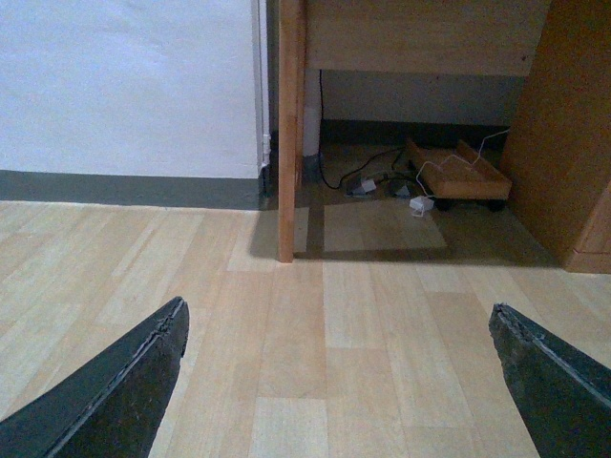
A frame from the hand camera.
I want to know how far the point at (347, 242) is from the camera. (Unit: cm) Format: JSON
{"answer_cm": 107.4}
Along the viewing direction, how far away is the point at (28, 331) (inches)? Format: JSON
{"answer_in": 29.9}
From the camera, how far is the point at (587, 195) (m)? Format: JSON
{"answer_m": 0.907}
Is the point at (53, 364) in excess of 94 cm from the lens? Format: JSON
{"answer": false}
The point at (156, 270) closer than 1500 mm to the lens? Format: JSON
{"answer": true}
